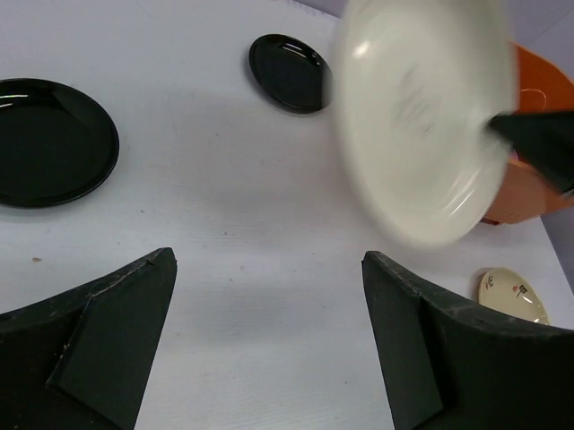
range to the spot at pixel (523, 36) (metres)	0.795
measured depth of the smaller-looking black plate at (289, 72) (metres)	0.551
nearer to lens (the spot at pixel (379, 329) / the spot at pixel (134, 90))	spot at pixel (379, 329)
